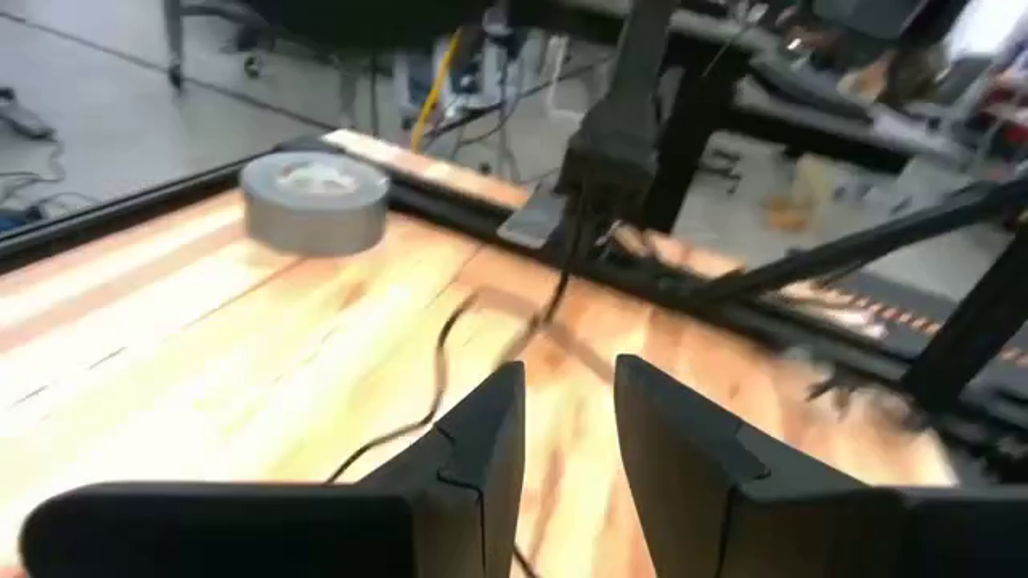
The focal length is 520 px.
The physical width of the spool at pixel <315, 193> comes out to 12.3 centimeters.
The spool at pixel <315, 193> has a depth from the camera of 48.2 centimeters.
